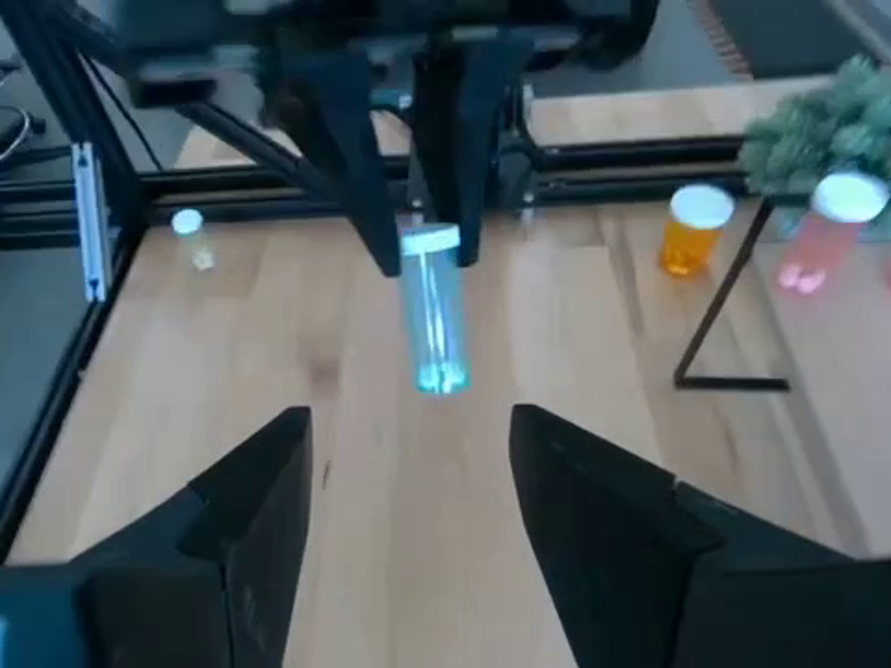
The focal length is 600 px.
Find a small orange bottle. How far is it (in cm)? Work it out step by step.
Position in the image: (698, 205)
Edge pixels: (668, 273), (711, 187)
Size in the image = √((711 - 668)² + (273 - 187)²) = 96 px
Actual size ≈ 7.8 cm
Depth = focal length · actual size / size in the image = 600 · 7.8 / 96 = 48.8 cm
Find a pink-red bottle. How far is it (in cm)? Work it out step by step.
Position in the image: (852, 195)
Edge pixels: (780, 287), (865, 177)
Size in the image = √((865 - 780)² + (287 - 177)²) = 139 px
Actual size ≈ 6.5 cm
Depth = focal length · actual size / size in the image = 600 · 6.5 / 139 = 28.1 cm
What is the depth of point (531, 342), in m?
0.496
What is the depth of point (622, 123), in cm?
65.9
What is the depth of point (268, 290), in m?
0.573
